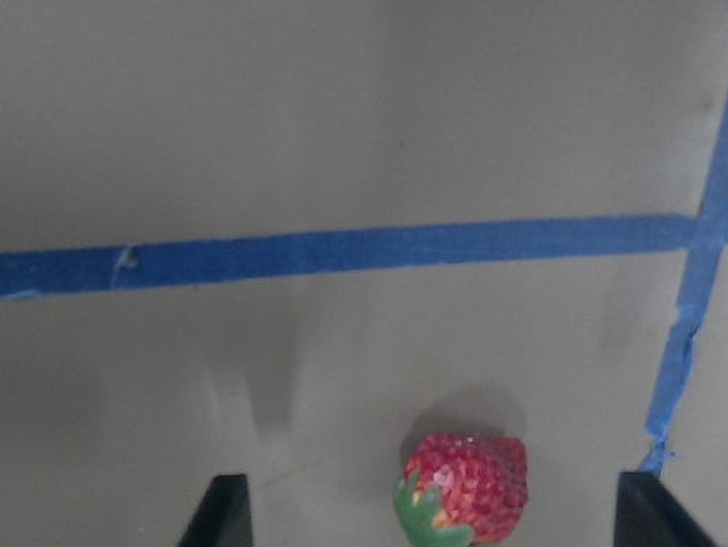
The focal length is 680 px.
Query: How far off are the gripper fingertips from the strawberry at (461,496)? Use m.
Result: approximately 0.007 m
